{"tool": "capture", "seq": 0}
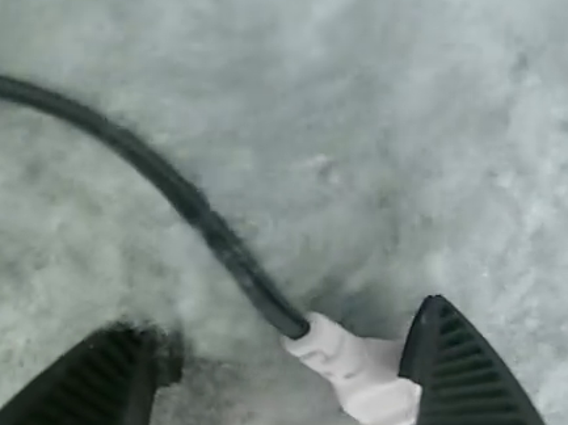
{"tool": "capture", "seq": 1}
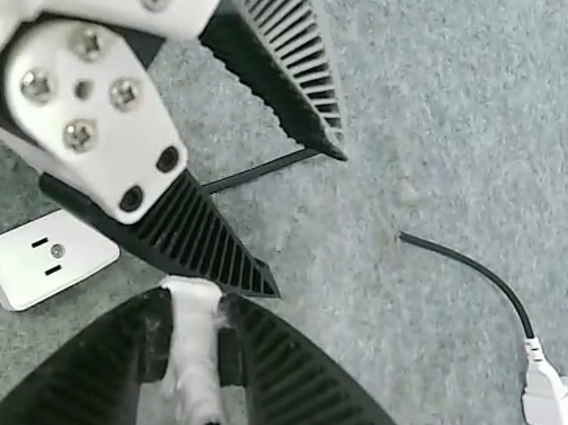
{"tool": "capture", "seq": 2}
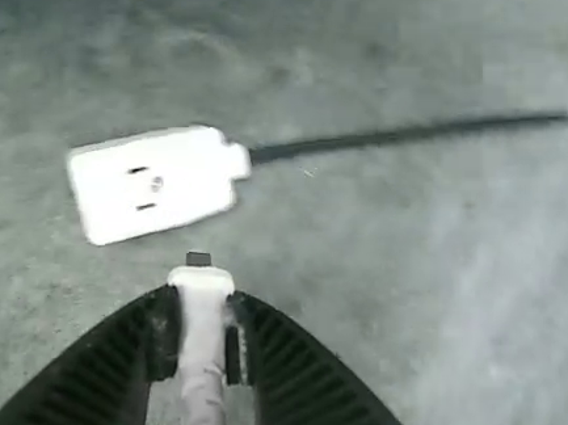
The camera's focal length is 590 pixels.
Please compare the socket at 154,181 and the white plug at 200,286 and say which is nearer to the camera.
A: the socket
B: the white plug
B
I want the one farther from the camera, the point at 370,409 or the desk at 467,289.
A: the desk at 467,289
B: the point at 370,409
A
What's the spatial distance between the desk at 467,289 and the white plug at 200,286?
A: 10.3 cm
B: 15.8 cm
B
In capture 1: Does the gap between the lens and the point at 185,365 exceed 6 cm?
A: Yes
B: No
A
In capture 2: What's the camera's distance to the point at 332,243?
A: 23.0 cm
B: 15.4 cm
A
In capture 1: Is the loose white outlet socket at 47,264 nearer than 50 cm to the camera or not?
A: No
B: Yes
B
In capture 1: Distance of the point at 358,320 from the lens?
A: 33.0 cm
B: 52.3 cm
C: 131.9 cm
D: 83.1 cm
A
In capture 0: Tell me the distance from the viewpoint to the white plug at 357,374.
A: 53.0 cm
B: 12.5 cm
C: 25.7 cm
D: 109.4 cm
B
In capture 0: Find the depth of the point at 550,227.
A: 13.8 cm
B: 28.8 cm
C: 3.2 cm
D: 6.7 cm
A
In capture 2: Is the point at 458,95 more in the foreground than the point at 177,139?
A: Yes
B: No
B
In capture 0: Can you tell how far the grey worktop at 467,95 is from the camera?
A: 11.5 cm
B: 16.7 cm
A
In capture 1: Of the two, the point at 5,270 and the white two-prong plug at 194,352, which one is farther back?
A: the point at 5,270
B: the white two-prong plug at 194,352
A
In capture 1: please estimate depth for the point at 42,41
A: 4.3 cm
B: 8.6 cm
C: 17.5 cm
B
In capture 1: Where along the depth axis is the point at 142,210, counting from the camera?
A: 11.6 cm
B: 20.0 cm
A
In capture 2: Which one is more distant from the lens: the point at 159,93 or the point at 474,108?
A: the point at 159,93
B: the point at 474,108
B
